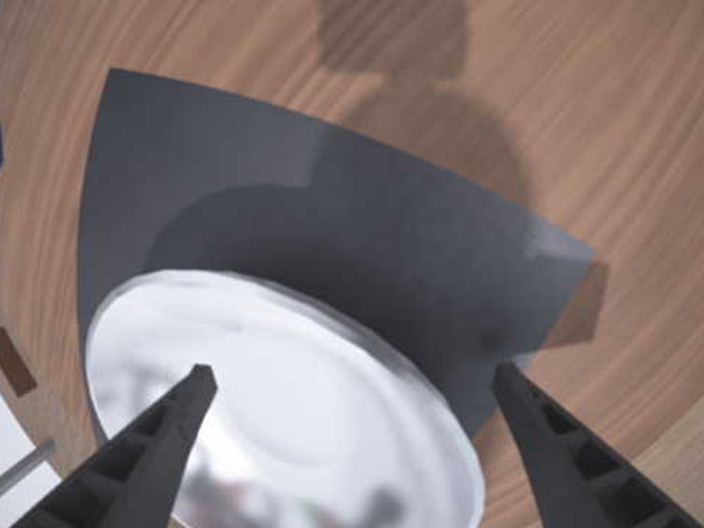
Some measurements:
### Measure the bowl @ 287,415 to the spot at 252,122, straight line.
Around 12.9 cm

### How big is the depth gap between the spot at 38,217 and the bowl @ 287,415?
Around 2.6 cm

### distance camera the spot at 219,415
Around 15.4 cm

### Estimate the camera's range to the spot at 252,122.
Around 11.7 cm

